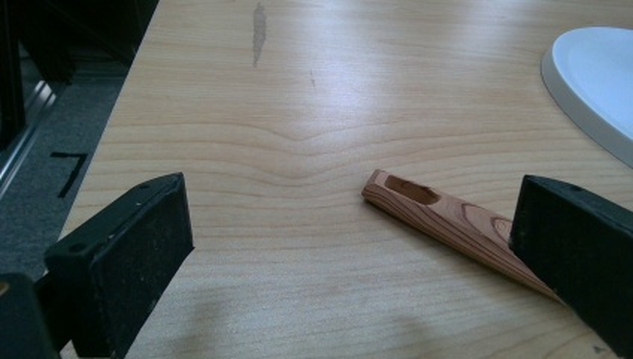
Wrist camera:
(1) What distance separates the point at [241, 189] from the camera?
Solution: About 5.5 inches.
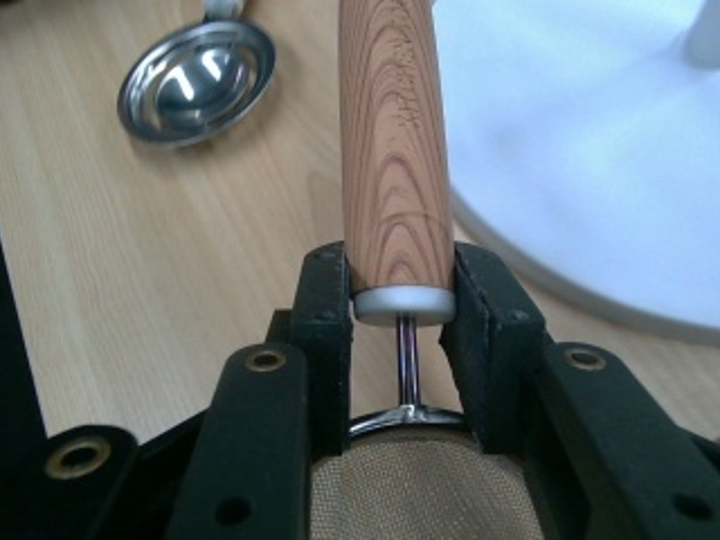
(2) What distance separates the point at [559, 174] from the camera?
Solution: About 6.2 inches.
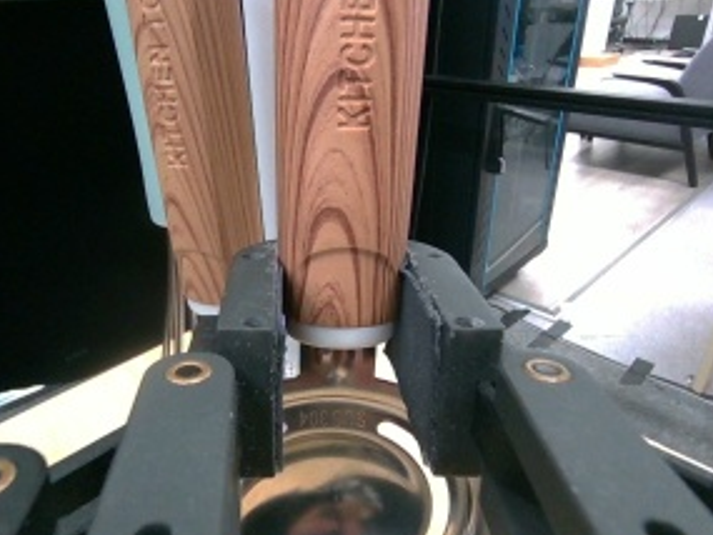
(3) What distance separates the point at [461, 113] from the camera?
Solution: About 56.6 inches.
